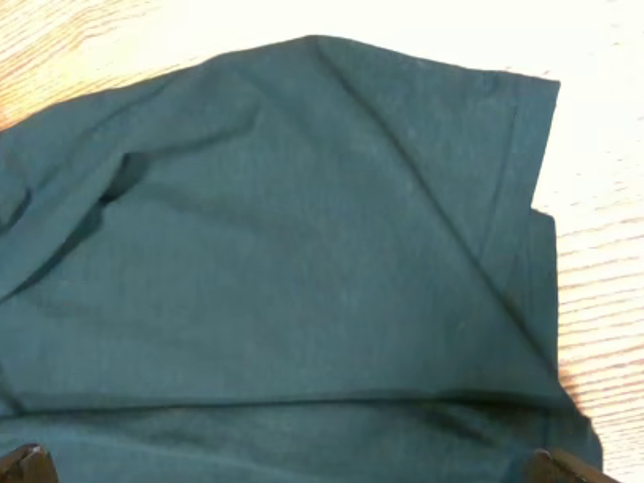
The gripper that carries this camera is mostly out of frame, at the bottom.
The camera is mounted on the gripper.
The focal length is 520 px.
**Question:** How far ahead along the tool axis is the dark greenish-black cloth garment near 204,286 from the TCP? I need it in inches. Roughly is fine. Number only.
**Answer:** 9

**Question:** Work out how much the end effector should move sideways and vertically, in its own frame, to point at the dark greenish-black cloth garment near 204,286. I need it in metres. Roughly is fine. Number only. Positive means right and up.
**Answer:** -0.05, -0.07

